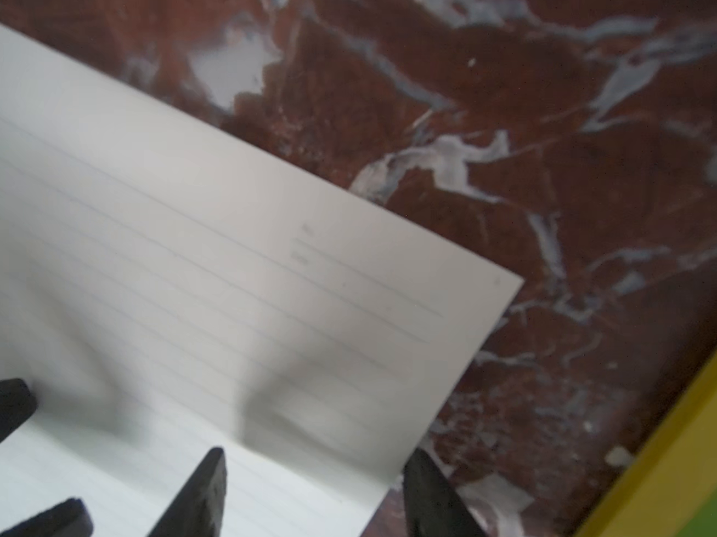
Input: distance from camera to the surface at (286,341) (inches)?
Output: Approximately 3.7 inches
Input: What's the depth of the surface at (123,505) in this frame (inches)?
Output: Approximately 4.8 inches
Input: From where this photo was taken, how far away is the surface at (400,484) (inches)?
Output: Approximately 4.0 inches
